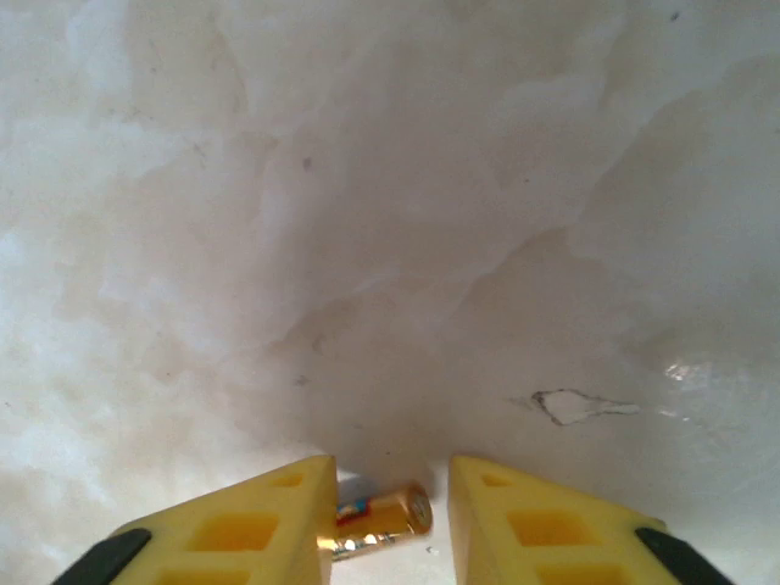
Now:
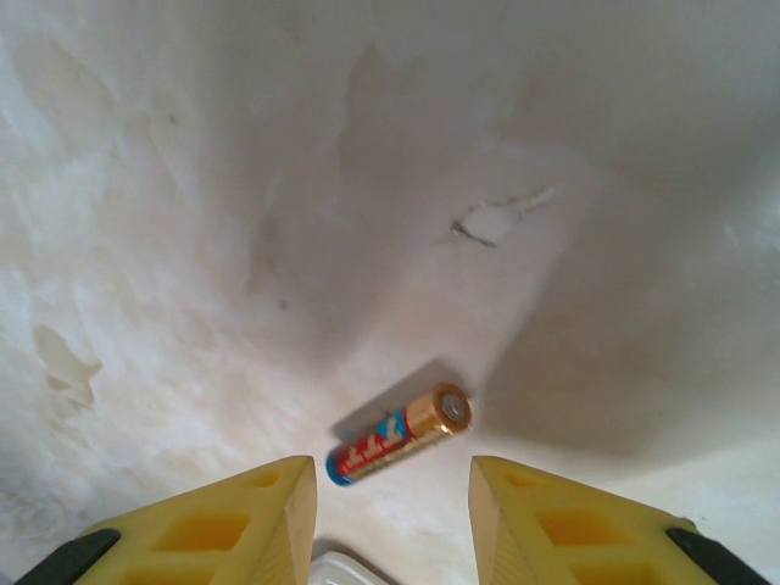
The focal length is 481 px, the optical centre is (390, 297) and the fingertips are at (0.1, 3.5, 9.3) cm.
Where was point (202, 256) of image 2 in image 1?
[236, 294]
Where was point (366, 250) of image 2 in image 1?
[434, 375]
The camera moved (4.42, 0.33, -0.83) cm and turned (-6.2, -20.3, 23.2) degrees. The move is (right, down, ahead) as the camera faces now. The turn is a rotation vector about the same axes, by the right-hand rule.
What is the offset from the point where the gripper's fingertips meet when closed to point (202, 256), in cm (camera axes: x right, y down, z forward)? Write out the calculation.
Match in image 1: (236, 294)
Lens distortion: small
Corrected for the turn = (236, 294) rotated by (6.2, 20.3, -23.2) degrees = (407, 269)
Shift in x = 407 - 202 = 205 px
Pixels from centre = 407 - 390 = 17 px
Depth = (focal length * move right - pixels from centre * move ahead) / shift = (481 * 4.42 - 17 * (-0.83)) / 205 = (2126.02 - (-14.11)) / 205 = 2140.13 / 205 = 10.4 cm
Right of the camera = (x - centre x) * depth / focal length = (202 - 390) * 10.4 / 481 = -4.1 cm
Down from the camera = (y - centre y) * depth / focal length = (256 - 297) * 10.4 / 481 = -0.9 cm
Offset = (right, down, depth) - fingertips = (-4.1, -0.9, 10.4) - (0.1, 3.5, 9.3) = (-4.2, -4.4, 1.1) cm
If I closed now, would that point be between the fingertips? no
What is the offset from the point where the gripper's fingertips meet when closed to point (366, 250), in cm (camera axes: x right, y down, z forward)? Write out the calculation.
Match in image 1: (434, 375)
Lens distortion: small
Corrected for the turn = (434, 375) rotated by (6.2, 20.3, -23.2) degrees = (634, 266)
Shift in x = 634 - 366 = 268 px
Pixels from centre = 634 - 390 = 244 px
Depth = (focal length * move right - pixels from centre * move ahead) / shift = (481 * 4.42 - 244 * (-0.83)) / 268 = (2126.02 - (-202.52)) / 268 = 2328.54 / 268 = 8.7 cm
Right of the camera = (x - centre x) * depth / focal length = (366 - 390) * 8.7 / 481 = -0.4 cm
Down from the camera = (y - centre y) * depth / focal length = (250 - 297) * 8.7 / 481 = -0.9 cm
Offset = (right, down, depth) - fingertips = (-0.4, -0.9, 8.7) - (0.1, 3.5, 9.3) = (-0.5, -4.4, -0.6) cm
If I closed now, would that point be between the fingertips? no
